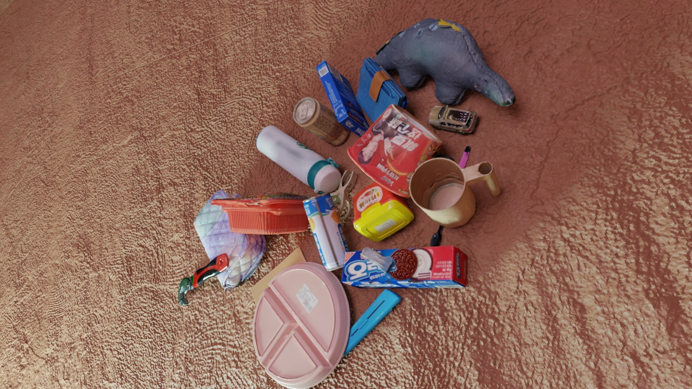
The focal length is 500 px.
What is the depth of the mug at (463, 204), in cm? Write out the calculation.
Endpoints: (409, 192), (501, 192)
Real size ≈ 14.0 cm
Apparent size = 501 − 409 = 92 px
Distance from the camera = focal length × real size ÷ apparent size = 500 × 14.0 ÷ 92 = 76.1 cm
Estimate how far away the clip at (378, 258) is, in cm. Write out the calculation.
Endpoints: (364, 247), (393, 268)
Real size ≈ 5.7 cm
Apparent size = √((393 − 364)² + (268 − 247)²) = 36 px
Distance from the camera = focal length × real size ÷ apparent size = 500 × 5.7 ÷ 36 = 79.2 cm
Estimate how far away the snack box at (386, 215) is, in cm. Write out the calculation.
Endpoints: (354, 228), (403, 198)
Real size ≈ 10.1 cm
Apparent size = √((403 − 354)² + (228 − 198)²) = 57 px
Distance from the camera = focal length × real size ÷ apparent size = 500 × 10.1 ÷ 57 = 88.6 cm
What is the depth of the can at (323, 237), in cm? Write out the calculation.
Endpoints: (316, 196), (338, 268)
Real size ≈ 13.7 cm
Apparent size = √((338 − 316)² + (268 − 196)²) = 75 px
Distance from the camera = focal length × real size ÷ apparent size = 500 × 13.7 ÷ 75 = 91.3 cm
